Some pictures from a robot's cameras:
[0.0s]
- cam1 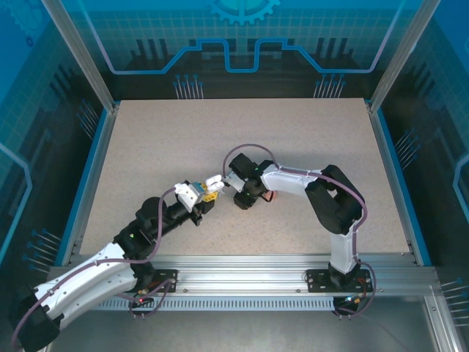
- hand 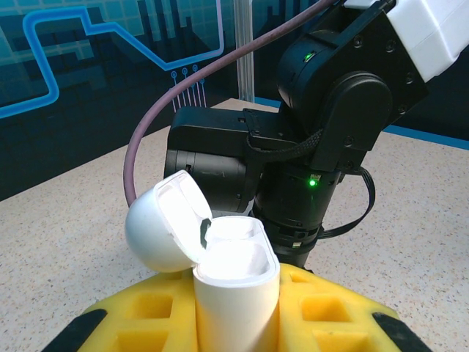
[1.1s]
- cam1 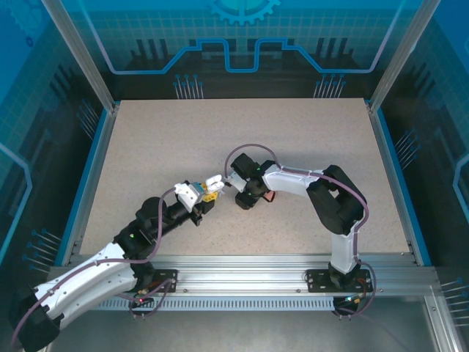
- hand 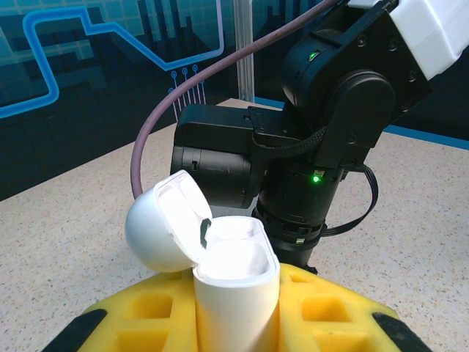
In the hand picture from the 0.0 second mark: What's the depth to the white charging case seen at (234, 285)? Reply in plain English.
The white charging case seen at (234, 285) lies at roughly 60mm from the camera.

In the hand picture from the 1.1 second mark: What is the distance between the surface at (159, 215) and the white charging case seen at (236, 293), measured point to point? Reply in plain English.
A straight line from the surface at (159, 215) to the white charging case seen at (236, 293) would be 23mm long.

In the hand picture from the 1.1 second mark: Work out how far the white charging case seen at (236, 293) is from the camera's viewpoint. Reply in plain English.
The range from the camera to the white charging case seen at (236, 293) is 60mm.

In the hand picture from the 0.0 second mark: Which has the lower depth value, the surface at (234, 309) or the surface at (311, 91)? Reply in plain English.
Between the surface at (234, 309) and the surface at (311, 91), the one that comes first in depth is the surface at (234, 309).

